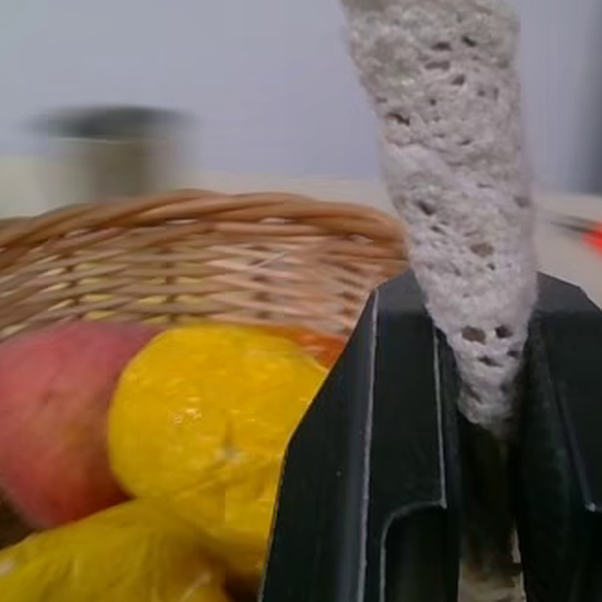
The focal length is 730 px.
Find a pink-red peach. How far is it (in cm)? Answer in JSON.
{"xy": [41, 410], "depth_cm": 18.7}
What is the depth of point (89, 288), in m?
0.258
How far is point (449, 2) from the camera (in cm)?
6.2
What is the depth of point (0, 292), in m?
0.239
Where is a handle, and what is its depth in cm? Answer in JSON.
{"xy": [414, 43], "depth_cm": 6.3}
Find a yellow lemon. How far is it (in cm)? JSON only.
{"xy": [211, 421], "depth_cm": 16.5}
